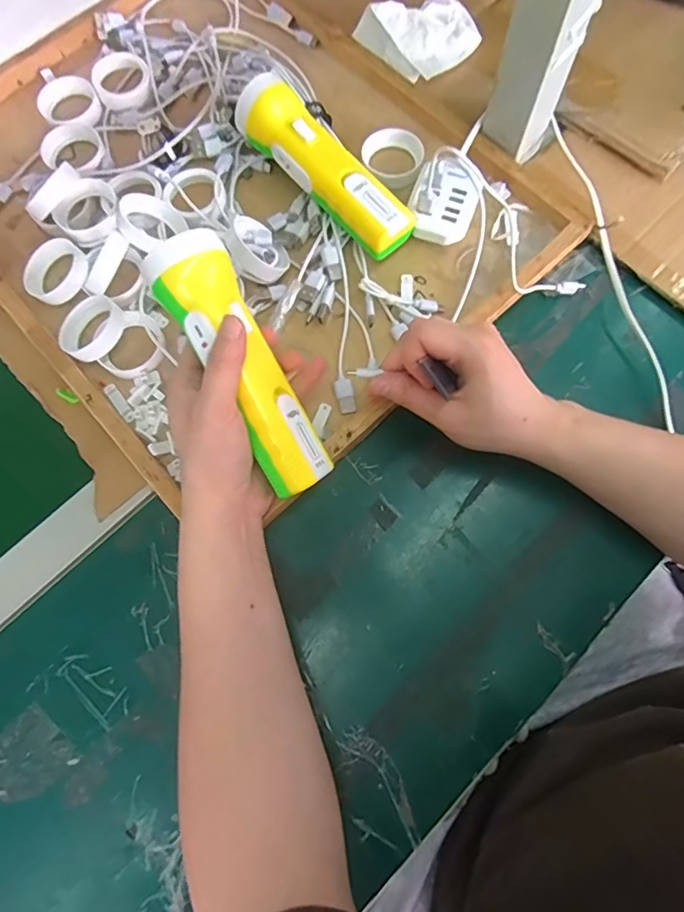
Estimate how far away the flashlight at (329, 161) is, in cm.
41.8
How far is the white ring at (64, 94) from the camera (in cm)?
48.2
